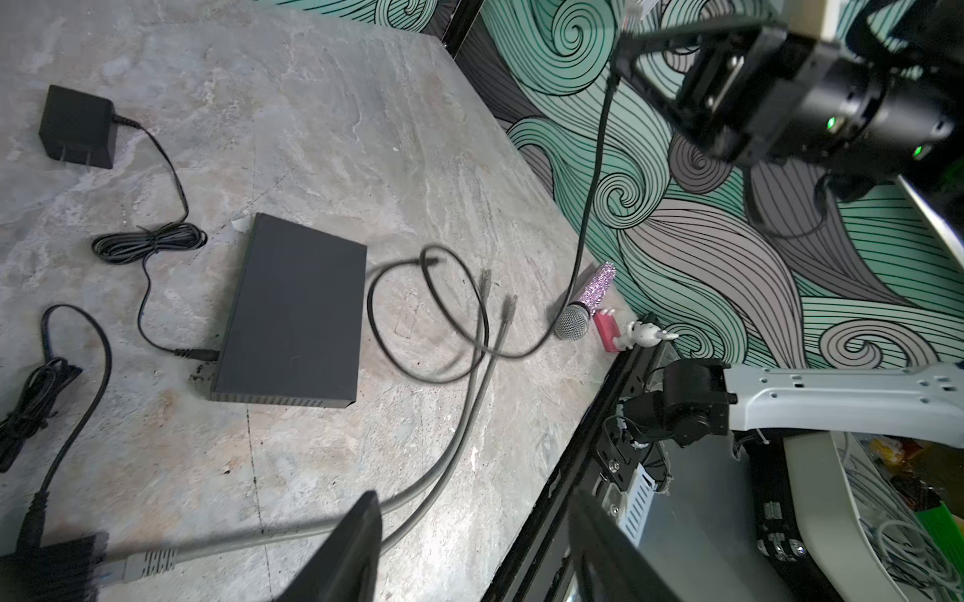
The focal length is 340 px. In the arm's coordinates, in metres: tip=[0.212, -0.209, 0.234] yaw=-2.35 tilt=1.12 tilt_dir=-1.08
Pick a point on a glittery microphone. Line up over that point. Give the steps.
Glittery microphone: pixel (574, 320)
Where the gripper would land: (314, 531)
Gap right in the picture ≈ 0.292 m
Gap up in the picture ≈ 0.245 m
Picture right, in the arm's axes = (cos(yaw), sin(yaw)) = (cos(-2.35), sin(-2.35)) = (-0.703, -0.711)
Picture up, in the arm's axes = (-sin(yaw), cos(yaw)) = (0.711, -0.703)
Move = gap right × picture right + gap up × picture up = 0.292 × (-0.703, -0.711) + 0.245 × (0.711, -0.703) = (-0.031, -0.380) m
Goal = tip + move = (0.212, -0.209) + (-0.031, -0.380) = (0.181, -0.589) m
Distance to move = √((-0.031)² + (-0.380)²) = 0.381 m
Lined up already (within 0.02 m)? 0.381 ≥ 0.02, so no
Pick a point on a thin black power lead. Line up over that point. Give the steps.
Thin black power lead: pixel (122, 247)
Where the gripper would land: (314, 531)
Gap right in the picture ≈ -0.179 m
Gap up in the picture ≈ 0.168 m
Picture right, in the arm's axes = (cos(yaw), sin(yaw)) = (cos(-2.35), sin(-2.35)) = (-0.703, -0.711)
Picture up, in the arm's axes = (-sin(yaw), cos(yaw)) = (0.711, -0.703)
Move = gap right × picture right + gap up × picture up = -0.179 × (-0.703, -0.711) + 0.168 × (0.711, -0.703) = (0.245, 0.009) m
Goal = tip + move = (0.212, -0.209) + (0.245, 0.009) = (0.457, -0.200) m
Distance to move = √(0.245² + 0.009²) = 0.245 m
Lined up already (within 0.02 m)? 0.245 ≥ 0.02, so no
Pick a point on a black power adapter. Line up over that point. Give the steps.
Black power adapter: pixel (78, 126)
Where the gripper would land: (314, 531)
Gap right in the picture ≈ -0.237 m
Gap up in the picture ≈ 0.249 m
Picture right, in the arm's axes = (cos(yaw), sin(yaw)) = (cos(-2.35), sin(-2.35)) = (-0.703, -0.711)
Picture up, in the arm's axes = (-sin(yaw), cos(yaw)) = (0.711, -0.703)
Move = gap right × picture right + gap up × picture up = -0.237 × (-0.703, -0.711) + 0.249 × (0.711, -0.703) = (0.344, -0.007) m
Goal = tip + move = (0.212, -0.209) + (0.344, -0.007) = (0.556, -0.216) m
Distance to move = √(0.344² + (-0.007)²) = 0.344 m
Lined up already (within 0.02 m)? 0.344 ≥ 0.02, so no
